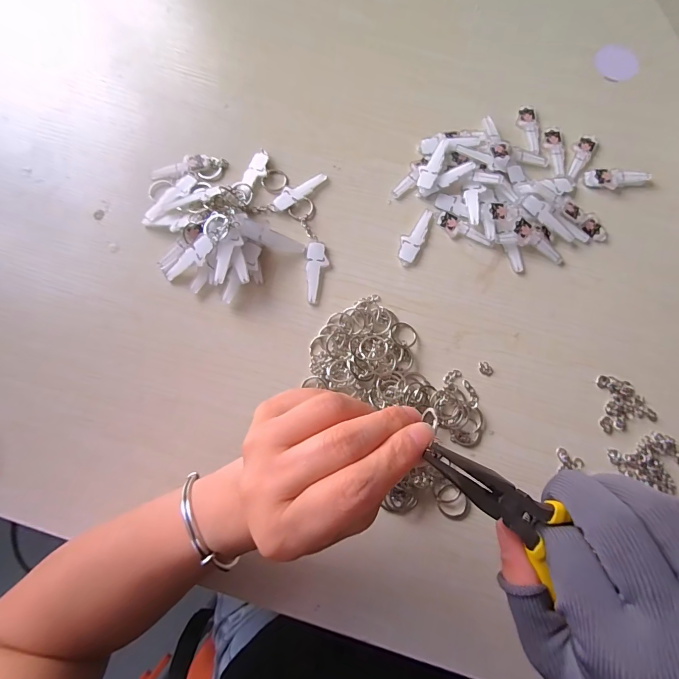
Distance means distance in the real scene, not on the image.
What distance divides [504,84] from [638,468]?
0.40 meters

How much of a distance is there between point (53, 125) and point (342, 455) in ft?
1.52

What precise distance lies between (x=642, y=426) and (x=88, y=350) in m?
0.48

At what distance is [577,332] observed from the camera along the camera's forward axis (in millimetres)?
310

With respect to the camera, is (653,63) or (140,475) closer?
(140,475)

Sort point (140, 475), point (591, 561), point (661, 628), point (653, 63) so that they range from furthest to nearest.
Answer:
point (653, 63), point (140, 475), point (591, 561), point (661, 628)

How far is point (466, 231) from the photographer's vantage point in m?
0.33

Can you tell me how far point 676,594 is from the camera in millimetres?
126

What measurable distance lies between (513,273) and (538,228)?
0.165 feet

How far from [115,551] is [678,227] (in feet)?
1.74

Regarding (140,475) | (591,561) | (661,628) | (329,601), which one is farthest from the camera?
(140,475)

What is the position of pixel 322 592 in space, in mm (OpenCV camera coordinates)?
(-12, 190, 285)

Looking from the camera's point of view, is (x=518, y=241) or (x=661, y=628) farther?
(x=518, y=241)

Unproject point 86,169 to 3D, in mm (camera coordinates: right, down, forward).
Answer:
(-256, -174, 368)

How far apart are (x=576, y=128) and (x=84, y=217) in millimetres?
505

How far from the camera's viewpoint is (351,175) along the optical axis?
0.35 m

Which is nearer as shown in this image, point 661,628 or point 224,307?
point 661,628

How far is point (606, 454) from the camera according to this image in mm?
288

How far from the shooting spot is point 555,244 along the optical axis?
0.32m

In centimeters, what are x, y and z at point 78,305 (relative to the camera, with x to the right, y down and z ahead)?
(-23.9, -3.3, 34.2)

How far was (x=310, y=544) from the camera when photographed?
0.14m

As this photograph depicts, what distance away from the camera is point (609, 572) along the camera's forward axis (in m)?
0.14

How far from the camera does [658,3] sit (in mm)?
380
